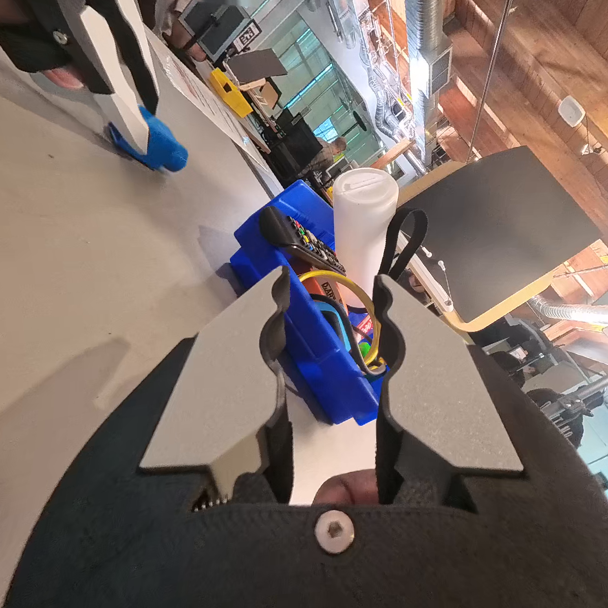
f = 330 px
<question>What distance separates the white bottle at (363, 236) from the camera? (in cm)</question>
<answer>The estimated depth of the white bottle at (363, 236) from the camera is 36.5 cm.</answer>
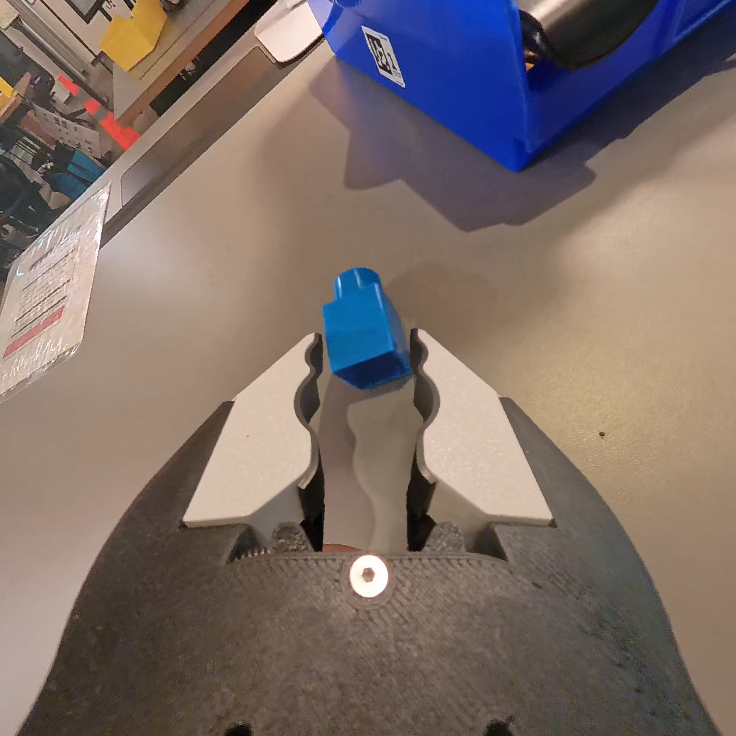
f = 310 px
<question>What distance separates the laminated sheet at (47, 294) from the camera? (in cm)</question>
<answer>The estimated depth of the laminated sheet at (47, 294) from the camera is 40.1 cm.</answer>
